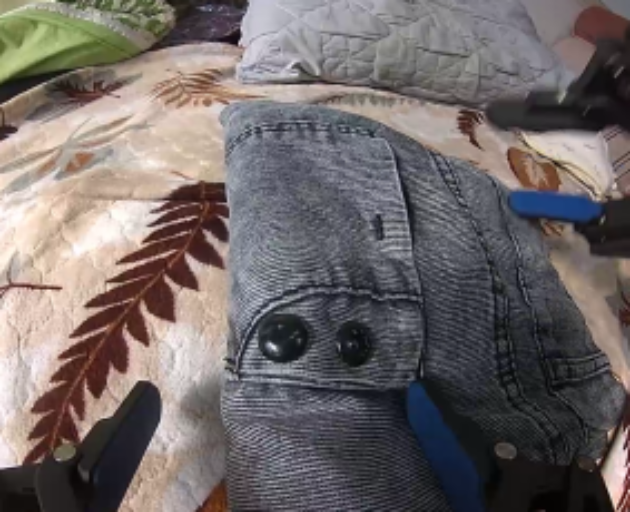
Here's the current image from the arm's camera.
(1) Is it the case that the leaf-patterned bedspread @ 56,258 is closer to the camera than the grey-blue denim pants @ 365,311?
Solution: no
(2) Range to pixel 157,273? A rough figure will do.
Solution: 157 millimeters
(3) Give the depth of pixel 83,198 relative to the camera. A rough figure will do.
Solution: 176 millimeters
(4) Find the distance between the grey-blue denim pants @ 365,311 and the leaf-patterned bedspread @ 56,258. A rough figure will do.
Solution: 173 millimeters
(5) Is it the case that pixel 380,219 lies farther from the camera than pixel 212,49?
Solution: no
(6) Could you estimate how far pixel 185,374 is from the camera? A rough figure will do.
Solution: 124 millimeters
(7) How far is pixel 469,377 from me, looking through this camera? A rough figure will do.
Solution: 110 millimeters
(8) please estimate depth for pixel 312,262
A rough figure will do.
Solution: 109 millimeters
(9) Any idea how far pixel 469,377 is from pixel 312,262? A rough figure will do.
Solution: 76 millimeters
